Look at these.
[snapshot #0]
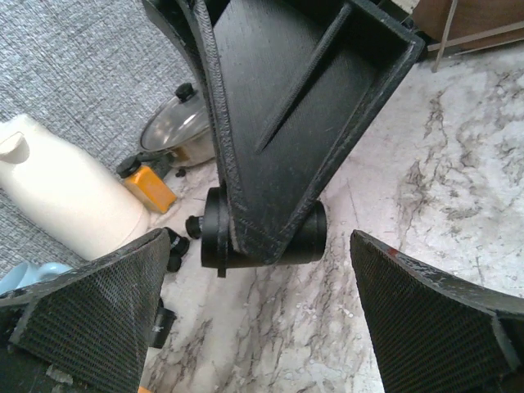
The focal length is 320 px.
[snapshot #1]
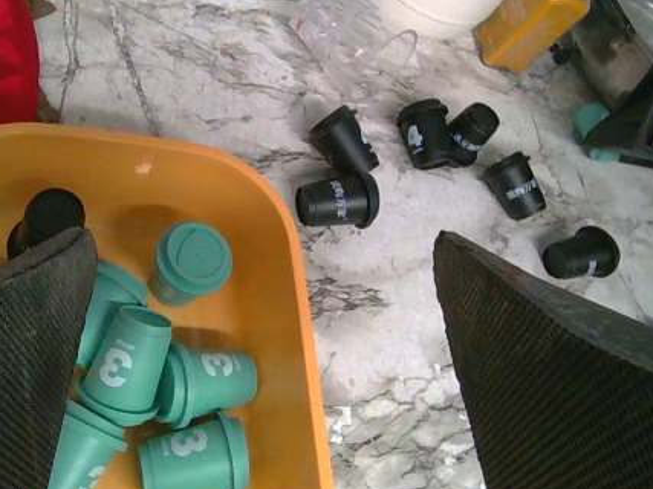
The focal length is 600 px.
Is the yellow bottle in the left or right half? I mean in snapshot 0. left
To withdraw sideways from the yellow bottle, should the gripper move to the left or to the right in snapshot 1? left
